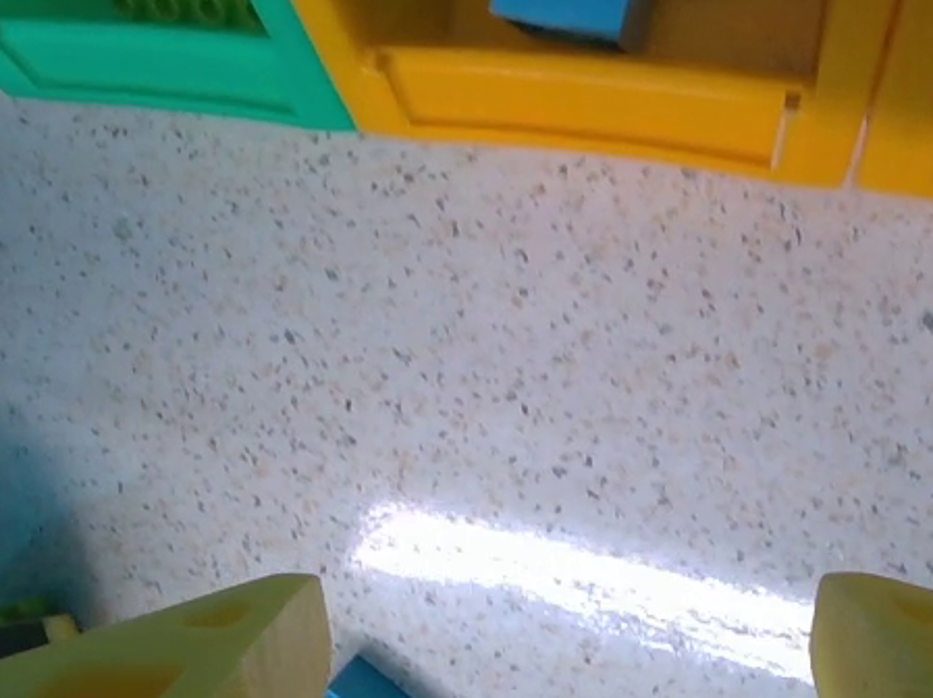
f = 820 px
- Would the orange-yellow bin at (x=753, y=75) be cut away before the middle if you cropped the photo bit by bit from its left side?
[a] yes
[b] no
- b
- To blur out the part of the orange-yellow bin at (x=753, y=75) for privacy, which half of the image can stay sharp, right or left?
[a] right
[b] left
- b
